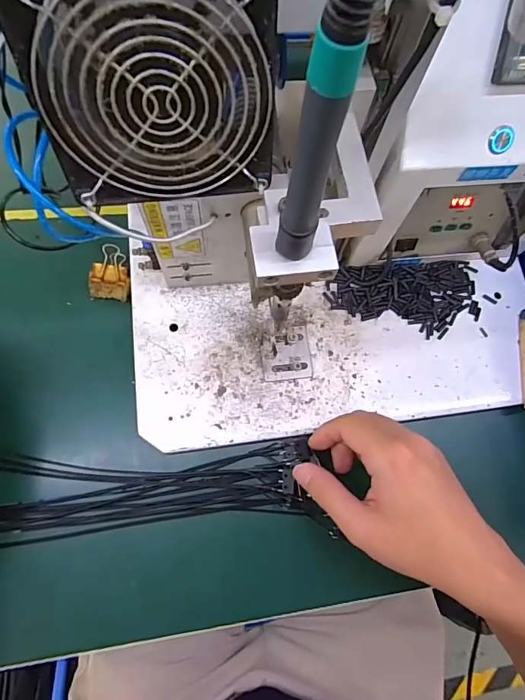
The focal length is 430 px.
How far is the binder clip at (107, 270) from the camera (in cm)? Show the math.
Opposite edges: (109, 242), (109, 300)
Physical span: about 5.5 cm
Apparent span = 300 - 242 = 58 px
Distance from the camera = focal length * physical span / apparent span = 430 * 5.5 / 58 = 40.8 cm
